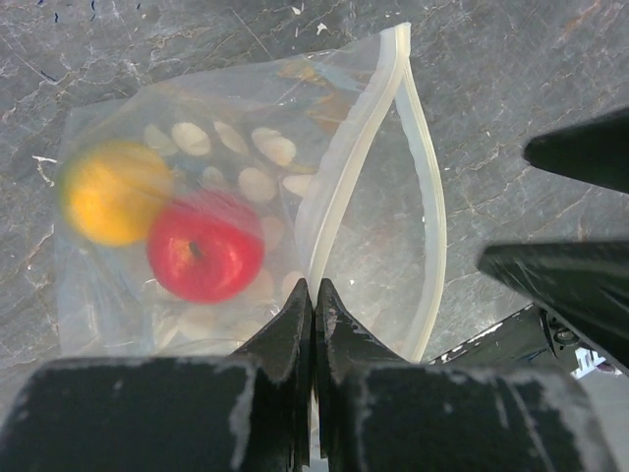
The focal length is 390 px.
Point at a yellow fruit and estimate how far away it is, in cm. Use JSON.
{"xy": [114, 189], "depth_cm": 30.4}
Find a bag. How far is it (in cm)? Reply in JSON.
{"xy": [212, 189], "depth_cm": 33.3}
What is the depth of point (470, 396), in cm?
3.1
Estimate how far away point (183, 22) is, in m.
0.304
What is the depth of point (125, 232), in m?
0.311
